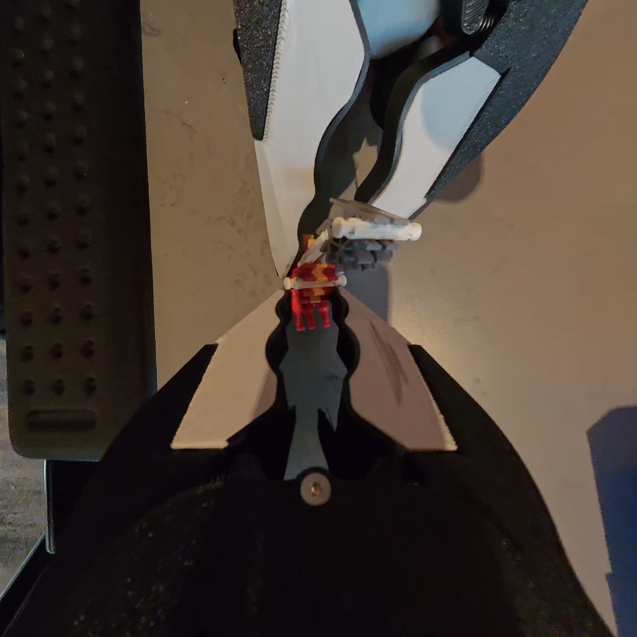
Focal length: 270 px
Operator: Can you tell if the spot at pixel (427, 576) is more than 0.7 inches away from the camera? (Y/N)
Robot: Y.
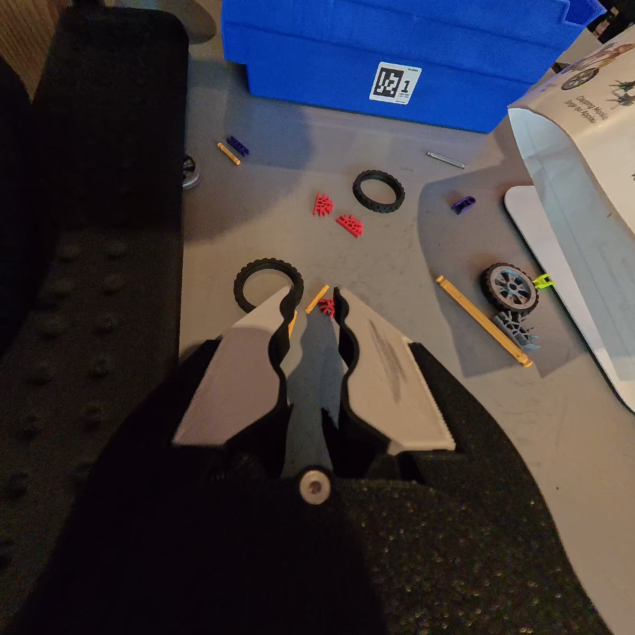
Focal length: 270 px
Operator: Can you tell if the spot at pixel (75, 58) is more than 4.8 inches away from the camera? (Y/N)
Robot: Y.
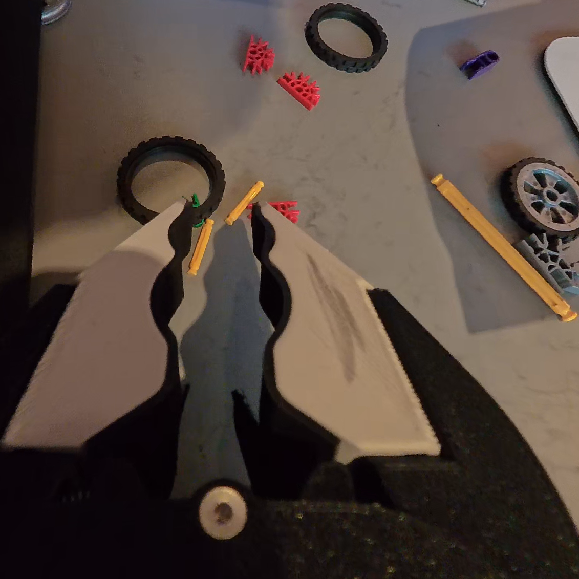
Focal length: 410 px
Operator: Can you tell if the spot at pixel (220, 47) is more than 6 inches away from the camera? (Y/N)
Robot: Y.
